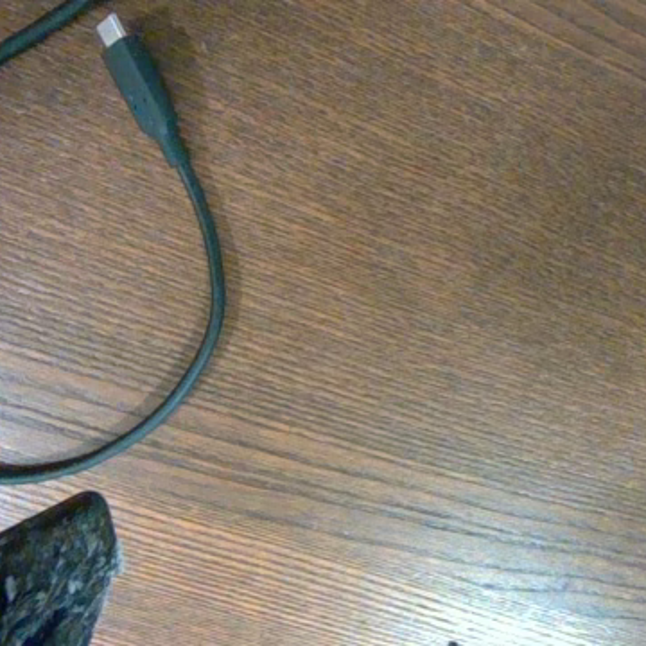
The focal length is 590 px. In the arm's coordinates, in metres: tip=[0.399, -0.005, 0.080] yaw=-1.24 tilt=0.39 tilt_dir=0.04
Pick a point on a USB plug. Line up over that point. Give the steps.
USB plug: at (130, 63)
Going straight down, the gripper lands at: (369, 409)
Error right in the picture ≈ -0.066 m
Error up in the picture ≈ 0.099 m
Picture right, in the arm's axes = (cos(yaw), sin(yaw)) = (cos(-1.24), sin(-1.24)) = (0.325, -0.946)
Picture up, in the arm's axes = (-sin(yaw), cos(yaw)) = (0.946, 0.325)
Move = error right × picture right + error up × picture up = -0.066 × (0.325, -0.946) + 0.099 × (0.946, 0.325) = (0.072, 0.095) m
Goal = tip + move = (0.399, -0.005) + (0.072, 0.095) = (0.471, 0.090) m
Length of the move = √(0.072² + 0.095²) = 0.119 m
Already lined up (within 0.02 m)? 0.119 ≥ 0.02, so no
